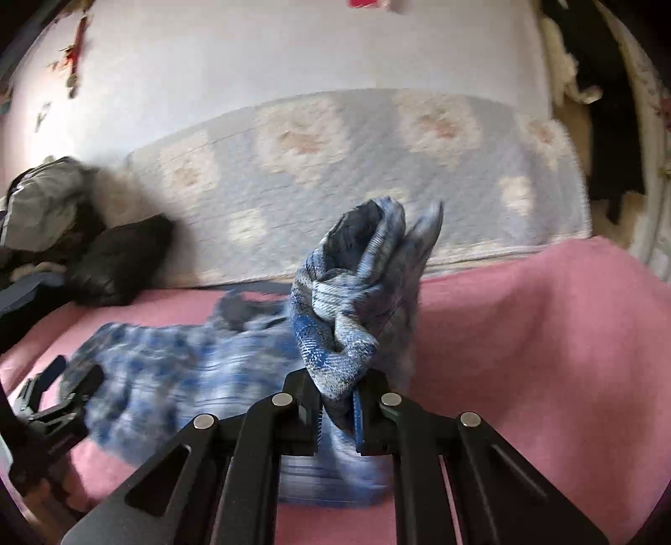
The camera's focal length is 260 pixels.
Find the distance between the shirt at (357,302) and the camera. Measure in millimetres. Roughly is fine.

99 mm.

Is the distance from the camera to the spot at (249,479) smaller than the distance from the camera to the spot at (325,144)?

Yes.

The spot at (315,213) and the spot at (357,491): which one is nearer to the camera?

The spot at (357,491).

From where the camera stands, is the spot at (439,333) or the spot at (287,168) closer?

The spot at (439,333).

